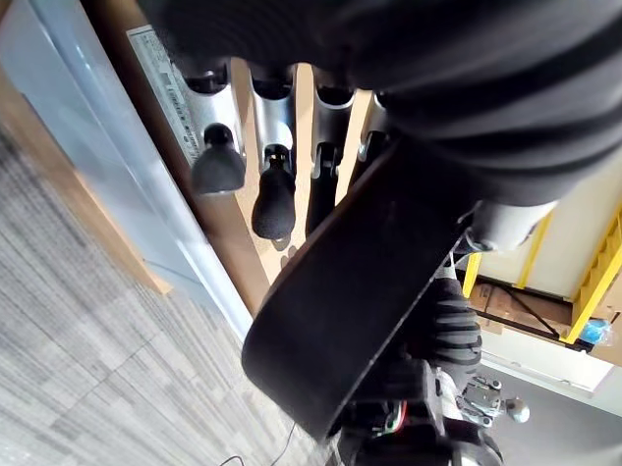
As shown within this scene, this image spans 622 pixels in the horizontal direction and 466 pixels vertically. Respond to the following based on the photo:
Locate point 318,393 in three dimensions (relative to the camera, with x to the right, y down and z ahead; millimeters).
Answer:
(3, 51, 94)

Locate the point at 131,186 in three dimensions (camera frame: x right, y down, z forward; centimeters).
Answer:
(-21.2, -5.4, 37.1)

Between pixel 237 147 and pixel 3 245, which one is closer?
pixel 237 147

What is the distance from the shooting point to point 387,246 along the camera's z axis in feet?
0.325

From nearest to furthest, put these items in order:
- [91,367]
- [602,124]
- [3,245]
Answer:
1. [602,124]
2. [3,245]
3. [91,367]

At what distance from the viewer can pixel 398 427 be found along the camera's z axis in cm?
13.7

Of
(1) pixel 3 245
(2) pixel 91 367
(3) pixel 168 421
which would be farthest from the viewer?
(3) pixel 168 421

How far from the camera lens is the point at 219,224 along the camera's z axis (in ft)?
1.139

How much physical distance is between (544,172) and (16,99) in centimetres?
59.0

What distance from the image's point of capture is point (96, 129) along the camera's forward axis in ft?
1.060

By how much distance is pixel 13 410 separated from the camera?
606mm

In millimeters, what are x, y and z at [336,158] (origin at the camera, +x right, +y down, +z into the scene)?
(12, -36, 150)

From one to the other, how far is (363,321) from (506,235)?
0.160ft

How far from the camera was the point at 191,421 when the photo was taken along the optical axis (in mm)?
1036

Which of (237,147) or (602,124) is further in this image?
(237,147)

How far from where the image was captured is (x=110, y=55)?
0.266 m

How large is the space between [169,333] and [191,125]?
2.505ft

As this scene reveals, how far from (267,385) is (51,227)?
2.240 ft

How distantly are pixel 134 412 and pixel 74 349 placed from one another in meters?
0.297

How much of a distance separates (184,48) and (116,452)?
1.123 meters

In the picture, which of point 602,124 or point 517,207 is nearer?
point 602,124

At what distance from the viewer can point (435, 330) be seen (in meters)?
0.189

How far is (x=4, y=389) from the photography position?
0.587 meters
